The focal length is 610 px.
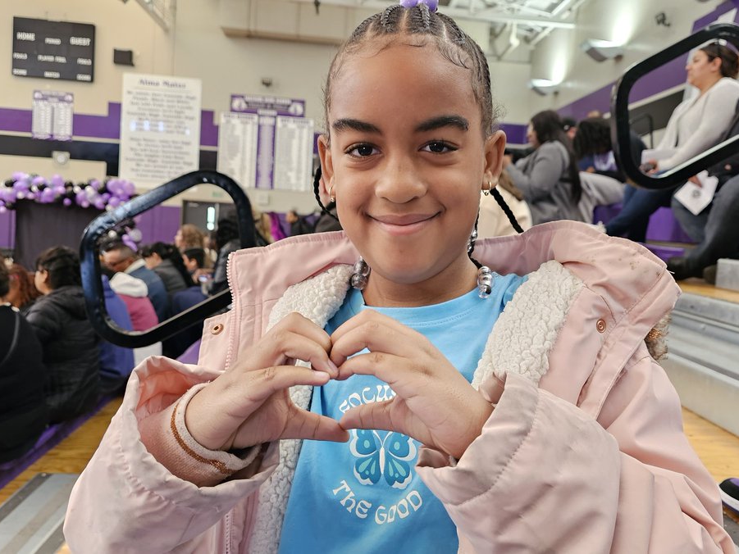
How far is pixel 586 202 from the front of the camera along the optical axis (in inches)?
165

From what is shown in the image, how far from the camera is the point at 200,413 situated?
678 mm

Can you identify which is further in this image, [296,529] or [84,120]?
[84,120]

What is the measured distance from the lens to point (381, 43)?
84 centimetres

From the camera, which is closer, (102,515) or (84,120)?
(102,515)

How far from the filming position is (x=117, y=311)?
3632 mm

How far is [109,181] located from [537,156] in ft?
13.9

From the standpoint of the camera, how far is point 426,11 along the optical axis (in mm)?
900

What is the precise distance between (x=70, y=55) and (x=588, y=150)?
22.4 feet

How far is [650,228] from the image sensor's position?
22.3ft

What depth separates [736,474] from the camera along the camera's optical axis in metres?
1.63

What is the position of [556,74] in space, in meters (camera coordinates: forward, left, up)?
(9.22, -2.88, 3.12)

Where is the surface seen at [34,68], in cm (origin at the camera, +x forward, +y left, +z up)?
(798, 422, 264)

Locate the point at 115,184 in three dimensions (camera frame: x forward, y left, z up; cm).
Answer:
(592, 239, 87)

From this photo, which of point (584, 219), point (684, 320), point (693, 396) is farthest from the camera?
point (584, 219)

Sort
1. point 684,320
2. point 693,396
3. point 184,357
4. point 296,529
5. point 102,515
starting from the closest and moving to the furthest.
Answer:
point 102,515
point 296,529
point 184,357
point 693,396
point 684,320

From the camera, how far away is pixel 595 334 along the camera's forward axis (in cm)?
82

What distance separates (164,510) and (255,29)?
356 inches

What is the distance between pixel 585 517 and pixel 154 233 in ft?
28.4

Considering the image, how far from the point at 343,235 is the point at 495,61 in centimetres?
932

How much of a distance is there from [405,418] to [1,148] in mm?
8902

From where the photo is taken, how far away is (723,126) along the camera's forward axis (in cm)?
364

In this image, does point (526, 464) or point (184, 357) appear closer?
point (526, 464)
